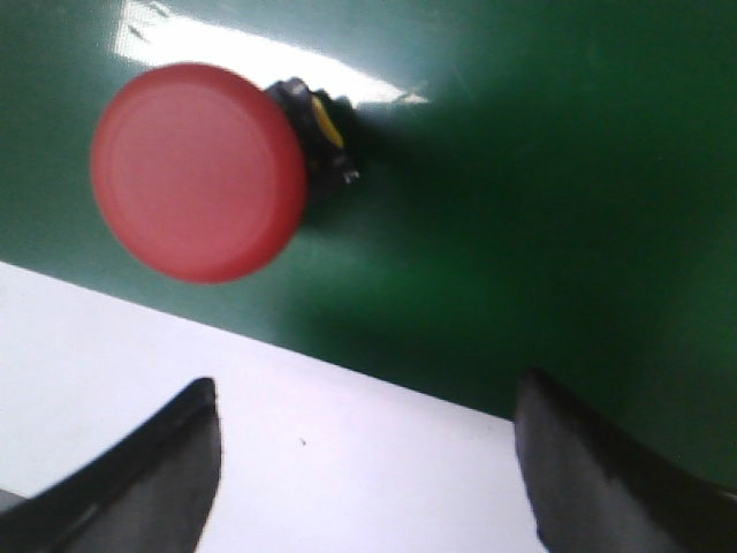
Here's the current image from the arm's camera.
<question>The surface at (682, 262) or the surface at (401, 468), which one's closer?</question>
<answer>The surface at (682, 262)</answer>
<question>Who's closer to the camera, the surface at (165, 271) or the surface at (601, 181)?</question>
<answer>The surface at (165, 271)</answer>
<question>What's the distance from my viewpoint to the surface at (661, 350)?</question>
<answer>6.9 inches</answer>
<question>Looking at this photo, what's the depth of the surface at (522, 224)?</question>
<answer>6.7 inches</answer>
<question>What's the camera's distance to the surface at (524, 212)?</question>
<answer>6.7 inches</answer>
